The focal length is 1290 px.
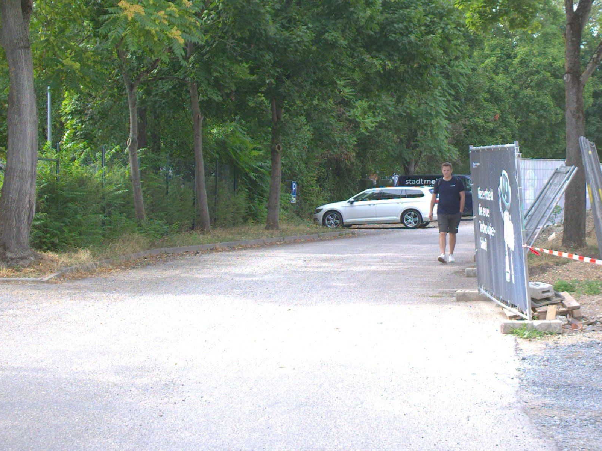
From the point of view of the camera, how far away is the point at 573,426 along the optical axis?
853 cm

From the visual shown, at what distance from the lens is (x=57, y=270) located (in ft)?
65.8

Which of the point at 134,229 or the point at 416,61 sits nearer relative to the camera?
the point at 134,229

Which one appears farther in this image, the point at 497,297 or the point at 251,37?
the point at 251,37

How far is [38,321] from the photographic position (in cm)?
1445

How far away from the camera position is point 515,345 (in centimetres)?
1246

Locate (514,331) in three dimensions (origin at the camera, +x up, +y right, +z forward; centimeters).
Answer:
(-109, 220, 1324)

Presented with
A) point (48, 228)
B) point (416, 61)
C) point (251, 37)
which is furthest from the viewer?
point (416, 61)

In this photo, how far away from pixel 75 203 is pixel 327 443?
16.3 m

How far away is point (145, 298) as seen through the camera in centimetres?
1711

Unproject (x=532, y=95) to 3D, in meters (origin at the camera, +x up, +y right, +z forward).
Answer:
(6.90, 12.38, 68.71)

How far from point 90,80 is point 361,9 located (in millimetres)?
10253

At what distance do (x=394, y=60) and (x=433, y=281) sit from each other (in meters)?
14.7

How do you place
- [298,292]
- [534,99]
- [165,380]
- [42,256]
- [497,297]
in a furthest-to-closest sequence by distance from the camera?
[534,99]
[42,256]
[298,292]
[497,297]
[165,380]

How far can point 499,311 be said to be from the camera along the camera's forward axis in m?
15.6

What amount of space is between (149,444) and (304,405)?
164 centimetres

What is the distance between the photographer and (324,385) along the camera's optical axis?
10130 millimetres

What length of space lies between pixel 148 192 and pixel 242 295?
937 centimetres

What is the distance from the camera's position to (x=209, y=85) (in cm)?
3206

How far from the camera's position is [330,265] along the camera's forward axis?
893 inches

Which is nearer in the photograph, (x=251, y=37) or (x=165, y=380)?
(x=165, y=380)

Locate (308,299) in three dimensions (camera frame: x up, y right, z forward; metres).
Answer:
(-0.99, 0.10, 17.33)

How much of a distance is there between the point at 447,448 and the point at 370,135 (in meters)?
44.0
